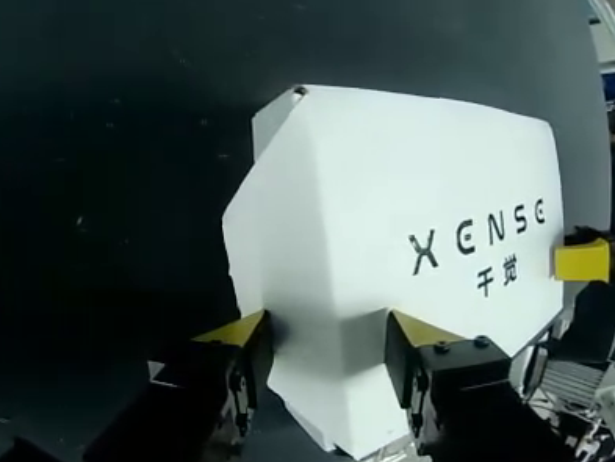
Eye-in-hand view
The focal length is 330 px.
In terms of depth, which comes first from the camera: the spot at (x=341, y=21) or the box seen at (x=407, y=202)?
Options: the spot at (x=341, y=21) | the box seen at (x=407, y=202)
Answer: the box seen at (x=407, y=202)
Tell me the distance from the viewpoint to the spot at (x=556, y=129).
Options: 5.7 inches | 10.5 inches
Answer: 10.5 inches
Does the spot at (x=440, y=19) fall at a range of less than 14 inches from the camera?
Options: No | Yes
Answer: Yes
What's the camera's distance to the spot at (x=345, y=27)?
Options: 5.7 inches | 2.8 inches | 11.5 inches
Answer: 5.7 inches
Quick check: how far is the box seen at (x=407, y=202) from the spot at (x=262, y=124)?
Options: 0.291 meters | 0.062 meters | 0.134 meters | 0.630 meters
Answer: 0.062 meters
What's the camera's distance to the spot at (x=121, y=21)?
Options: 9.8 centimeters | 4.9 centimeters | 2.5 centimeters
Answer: 9.8 centimeters
